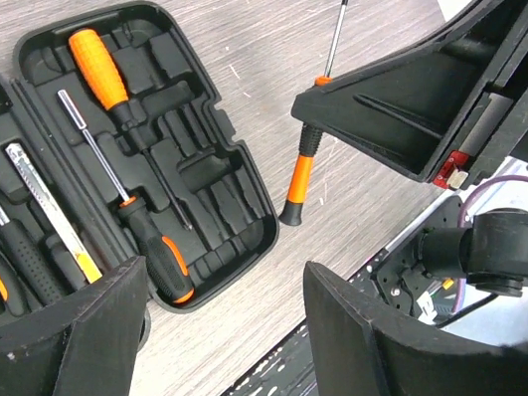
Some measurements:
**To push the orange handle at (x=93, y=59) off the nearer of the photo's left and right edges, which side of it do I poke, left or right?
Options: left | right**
right

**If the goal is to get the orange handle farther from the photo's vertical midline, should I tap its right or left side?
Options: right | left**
right

